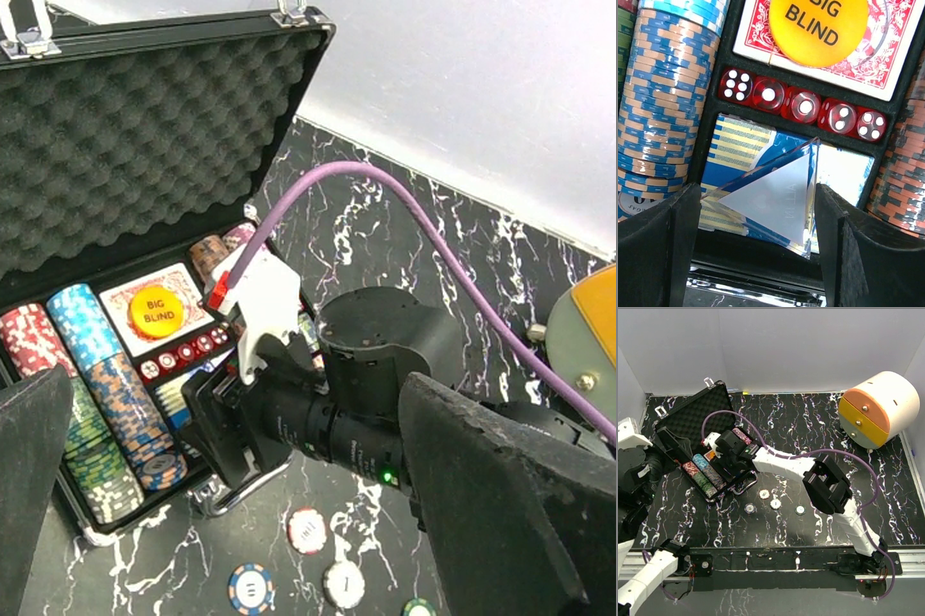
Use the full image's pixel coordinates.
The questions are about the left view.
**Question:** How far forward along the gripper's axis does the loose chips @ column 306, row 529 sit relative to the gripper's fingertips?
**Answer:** About 9 centimetres along the axis.

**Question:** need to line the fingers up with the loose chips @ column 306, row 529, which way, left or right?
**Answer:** Confirmed: right.

